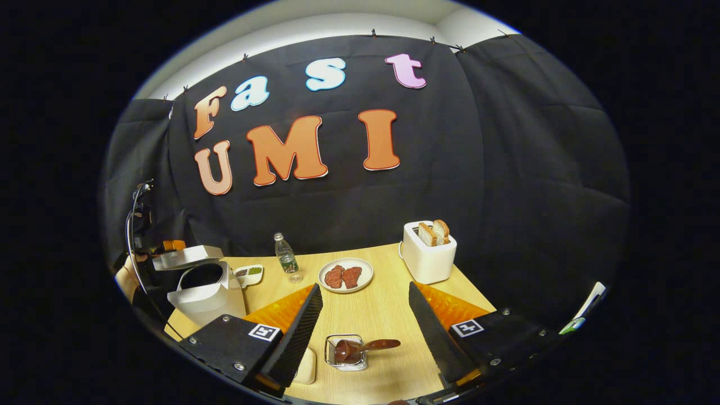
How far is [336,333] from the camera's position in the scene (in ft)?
1.136

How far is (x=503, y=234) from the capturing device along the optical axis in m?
0.652

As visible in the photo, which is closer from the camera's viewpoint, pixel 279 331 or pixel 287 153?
pixel 279 331

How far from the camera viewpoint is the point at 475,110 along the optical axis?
678mm

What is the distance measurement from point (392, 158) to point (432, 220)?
0.403 metres

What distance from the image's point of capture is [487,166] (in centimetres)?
72.7

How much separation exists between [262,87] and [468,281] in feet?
4.075

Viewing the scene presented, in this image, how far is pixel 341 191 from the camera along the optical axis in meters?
0.793

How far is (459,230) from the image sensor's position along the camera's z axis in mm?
887

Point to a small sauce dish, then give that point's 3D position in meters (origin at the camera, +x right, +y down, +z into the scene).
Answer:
(249, 273), at (-0.500, 0.335, 0.637)

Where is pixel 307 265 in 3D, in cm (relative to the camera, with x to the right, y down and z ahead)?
(-23.2, 28.5, 71.1)

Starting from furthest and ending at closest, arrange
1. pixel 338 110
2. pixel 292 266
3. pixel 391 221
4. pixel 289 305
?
pixel 391 221 > pixel 338 110 > pixel 292 266 > pixel 289 305

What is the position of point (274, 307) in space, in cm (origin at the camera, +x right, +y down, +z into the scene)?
(-5.9, 7.8, 9.4)

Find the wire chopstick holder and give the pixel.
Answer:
(343, 352)

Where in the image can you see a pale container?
[306,366]

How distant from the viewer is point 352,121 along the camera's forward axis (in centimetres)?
69.5

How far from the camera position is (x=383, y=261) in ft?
2.201

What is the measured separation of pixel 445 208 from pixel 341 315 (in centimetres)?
72.7

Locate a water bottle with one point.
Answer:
[287, 259]

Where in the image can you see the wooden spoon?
(365, 345)

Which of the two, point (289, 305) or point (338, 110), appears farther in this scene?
point (338, 110)

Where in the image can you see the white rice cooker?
(205,298)

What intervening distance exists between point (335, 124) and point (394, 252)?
663 mm
